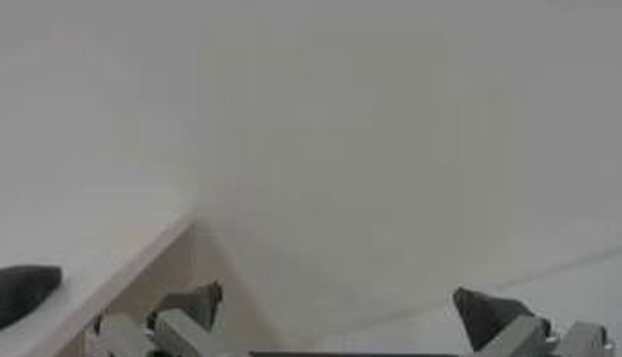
[INFO] relative depth the point at column 46, row 232 wrt the point at column 476, row 164: 98 mm.
[INFO] direct distance the point at column 22, row 218–the point at column 243, row 236: 277 mm.
[INFO] measured depth of the point at column 153, row 236: 611 mm.
[INFO] distance the point at column 42, row 120 to the point at column 153, row 236: 211 mm.
[INFO] viewer distance to the point at column 42, row 120: 689 mm.
[INFO] camera range to the point at column 378, row 82: 625 mm.
[INFO] 3D dist the point at column 476, row 164 to the point at column 46, row 232: 516 mm.
[INFO] the point at column 22, row 218 depth: 732 mm.
